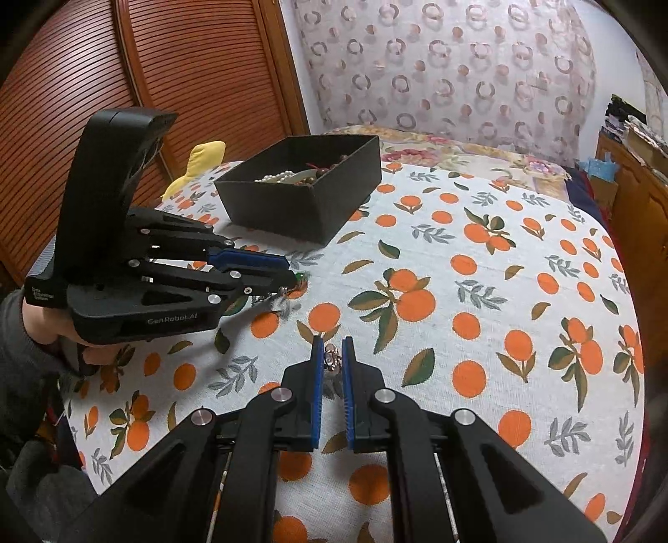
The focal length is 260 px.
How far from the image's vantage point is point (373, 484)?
0.094 m

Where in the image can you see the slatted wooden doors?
(188,63)

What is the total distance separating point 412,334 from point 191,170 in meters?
0.681

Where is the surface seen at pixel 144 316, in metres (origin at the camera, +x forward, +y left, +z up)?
(0.091, 0.083, -0.015)

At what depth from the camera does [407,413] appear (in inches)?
2.75

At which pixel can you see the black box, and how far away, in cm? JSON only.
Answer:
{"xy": [292, 209], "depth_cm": 20.3}

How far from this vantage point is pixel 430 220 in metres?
0.218

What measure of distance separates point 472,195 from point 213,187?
0.389 metres

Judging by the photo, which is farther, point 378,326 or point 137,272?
point 378,326

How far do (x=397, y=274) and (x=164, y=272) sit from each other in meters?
0.151

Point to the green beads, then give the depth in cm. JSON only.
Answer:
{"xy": [299, 276], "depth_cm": 19.8}

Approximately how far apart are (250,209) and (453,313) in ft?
0.652

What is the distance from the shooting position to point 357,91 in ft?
5.543

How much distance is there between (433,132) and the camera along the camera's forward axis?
167.1cm

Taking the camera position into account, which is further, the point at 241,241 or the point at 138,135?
the point at 241,241

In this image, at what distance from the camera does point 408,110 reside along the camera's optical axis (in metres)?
1.632

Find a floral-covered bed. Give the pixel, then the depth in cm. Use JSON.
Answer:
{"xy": [459, 150], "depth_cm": 99.9}

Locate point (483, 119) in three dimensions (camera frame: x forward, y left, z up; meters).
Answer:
(1.379, -1.118, 1.206)

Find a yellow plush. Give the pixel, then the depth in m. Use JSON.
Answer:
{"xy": [201, 157], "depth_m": 0.564}

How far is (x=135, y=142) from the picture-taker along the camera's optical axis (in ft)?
0.209

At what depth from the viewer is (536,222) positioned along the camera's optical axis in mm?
193

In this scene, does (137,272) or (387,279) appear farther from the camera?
(387,279)
